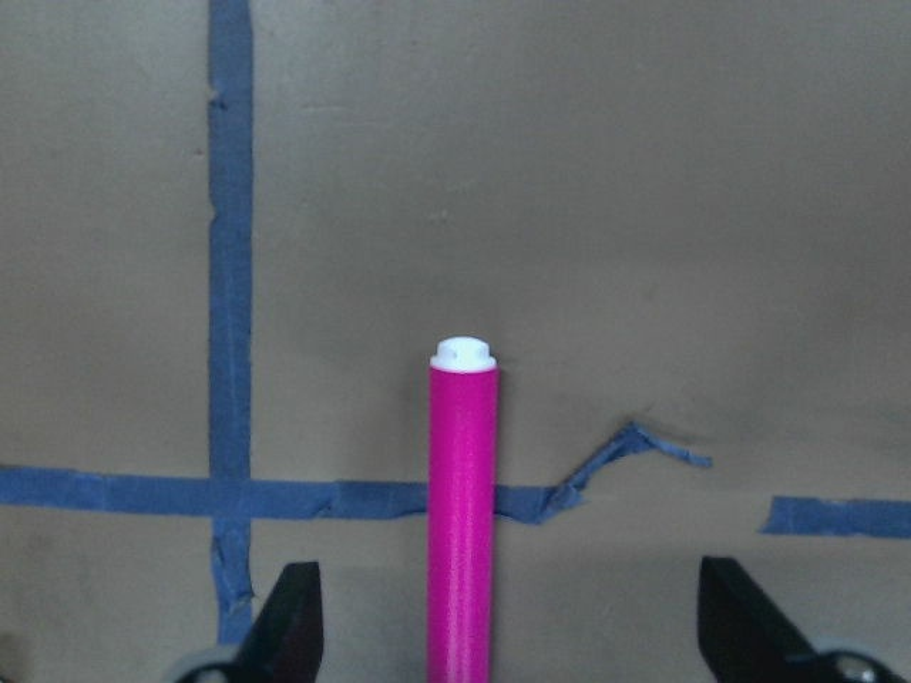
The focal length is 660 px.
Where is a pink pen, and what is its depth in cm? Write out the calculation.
Location: (463, 366)
Opposite edges: (428, 509), (492, 510)
Apparent size = √((492 - 428)² + (510 - 509)²) = 64 px
Physical size ≈ 1.5 cm
Distance from the camera = focal length · physical size / apparent size = 660 · 1.5 / 64 = 15.5 cm
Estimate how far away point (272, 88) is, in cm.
15.2
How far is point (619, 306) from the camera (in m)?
0.16
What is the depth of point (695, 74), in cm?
15.3
